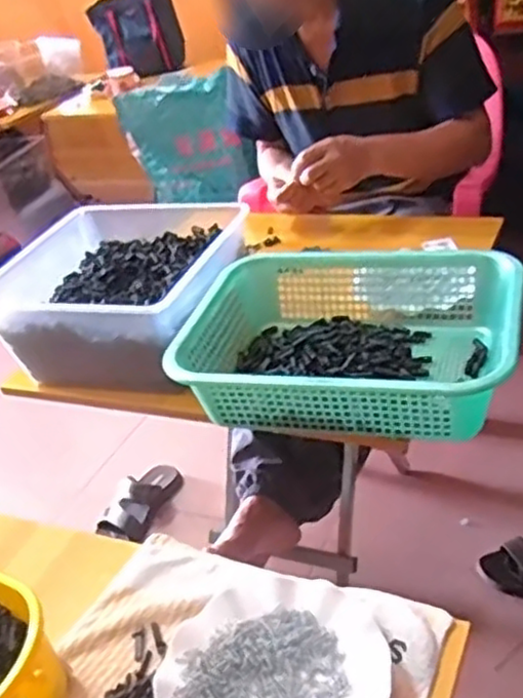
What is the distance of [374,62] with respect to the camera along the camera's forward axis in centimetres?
130.3

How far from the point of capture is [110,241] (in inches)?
45.82

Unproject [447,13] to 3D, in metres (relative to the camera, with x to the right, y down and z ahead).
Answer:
(0.308, -0.536, 1.232)

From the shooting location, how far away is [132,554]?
0.693 metres

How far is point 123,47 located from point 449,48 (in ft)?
5.438

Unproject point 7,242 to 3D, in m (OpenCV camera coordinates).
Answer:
(-0.856, -0.342, 2.550)

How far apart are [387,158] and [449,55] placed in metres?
0.207

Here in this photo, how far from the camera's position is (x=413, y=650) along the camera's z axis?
1.766ft

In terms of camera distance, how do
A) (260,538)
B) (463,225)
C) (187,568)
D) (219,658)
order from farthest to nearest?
(463,225) > (260,538) > (187,568) > (219,658)

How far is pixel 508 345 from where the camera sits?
0.746m

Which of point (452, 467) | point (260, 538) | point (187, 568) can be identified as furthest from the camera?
point (452, 467)

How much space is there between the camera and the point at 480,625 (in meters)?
1.046

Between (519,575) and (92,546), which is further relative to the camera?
(519,575)

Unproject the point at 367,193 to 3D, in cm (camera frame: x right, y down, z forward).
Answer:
(20.0, -28.0, 135.8)

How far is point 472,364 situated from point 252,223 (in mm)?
643

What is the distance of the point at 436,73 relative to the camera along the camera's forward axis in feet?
4.227

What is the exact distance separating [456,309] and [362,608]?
0.492 m

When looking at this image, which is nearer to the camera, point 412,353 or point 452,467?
point 412,353

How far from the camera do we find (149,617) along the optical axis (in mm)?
614

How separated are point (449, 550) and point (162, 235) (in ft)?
2.250

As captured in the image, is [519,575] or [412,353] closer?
[412,353]

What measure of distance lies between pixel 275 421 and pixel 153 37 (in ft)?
6.892

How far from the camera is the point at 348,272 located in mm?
986
